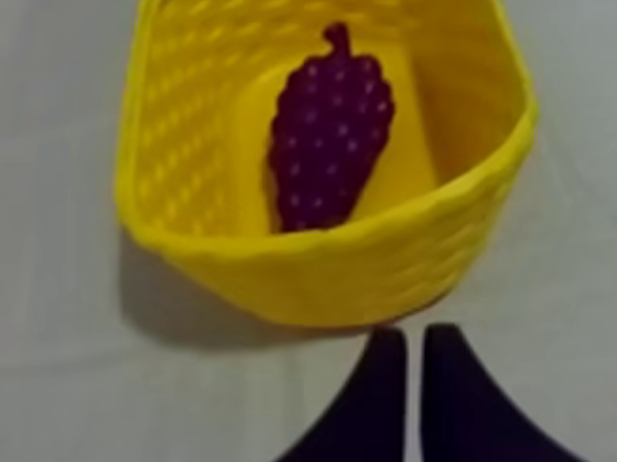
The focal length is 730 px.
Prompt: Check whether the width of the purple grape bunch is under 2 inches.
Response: No

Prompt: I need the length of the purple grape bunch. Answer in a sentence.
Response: Measured end to end, the purple grape bunch is approximately 4.3 inches.

